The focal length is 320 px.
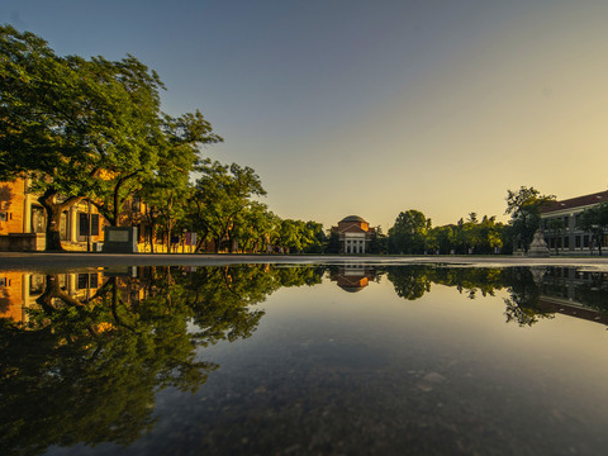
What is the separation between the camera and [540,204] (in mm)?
43908

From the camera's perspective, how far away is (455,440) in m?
0.94

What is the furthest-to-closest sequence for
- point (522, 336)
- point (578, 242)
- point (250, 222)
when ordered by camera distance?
point (578, 242), point (250, 222), point (522, 336)

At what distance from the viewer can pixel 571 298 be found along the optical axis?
12.4 feet

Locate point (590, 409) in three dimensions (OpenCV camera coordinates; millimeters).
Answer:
(1096, 695, 1054)

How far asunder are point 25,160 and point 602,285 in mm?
22703

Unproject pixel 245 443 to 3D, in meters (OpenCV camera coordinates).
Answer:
(-0.16, 0.65, 0.99)

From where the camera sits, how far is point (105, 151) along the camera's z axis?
19162 mm

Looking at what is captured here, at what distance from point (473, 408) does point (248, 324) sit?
1952 millimetres

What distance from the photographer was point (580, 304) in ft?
10.9

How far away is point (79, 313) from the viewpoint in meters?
3.16

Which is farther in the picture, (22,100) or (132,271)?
(22,100)

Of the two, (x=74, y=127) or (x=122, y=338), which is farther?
(x=74, y=127)

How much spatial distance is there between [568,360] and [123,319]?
320 cm

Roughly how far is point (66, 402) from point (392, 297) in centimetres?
357

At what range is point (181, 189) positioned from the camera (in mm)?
24152

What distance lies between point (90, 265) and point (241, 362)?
35.4ft

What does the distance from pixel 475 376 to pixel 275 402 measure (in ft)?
3.15

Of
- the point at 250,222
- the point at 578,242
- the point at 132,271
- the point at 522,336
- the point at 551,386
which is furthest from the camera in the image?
the point at 578,242

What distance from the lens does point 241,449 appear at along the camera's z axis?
960 mm

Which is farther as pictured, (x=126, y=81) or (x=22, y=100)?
(x=126, y=81)

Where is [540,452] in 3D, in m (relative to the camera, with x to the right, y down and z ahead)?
(0.71, 0.67, 0.85)

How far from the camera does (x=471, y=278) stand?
6880 mm
